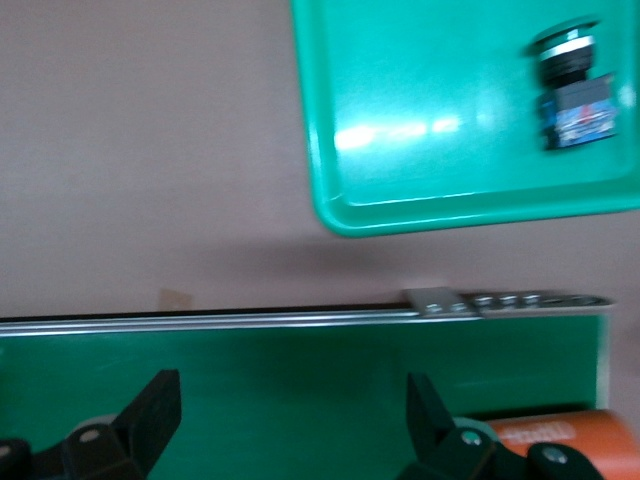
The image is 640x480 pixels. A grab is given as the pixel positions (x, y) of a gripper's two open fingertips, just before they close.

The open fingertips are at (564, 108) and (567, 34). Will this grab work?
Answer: No

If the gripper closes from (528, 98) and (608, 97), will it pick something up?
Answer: Yes

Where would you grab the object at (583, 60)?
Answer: [[513, 97], [623, 82]]

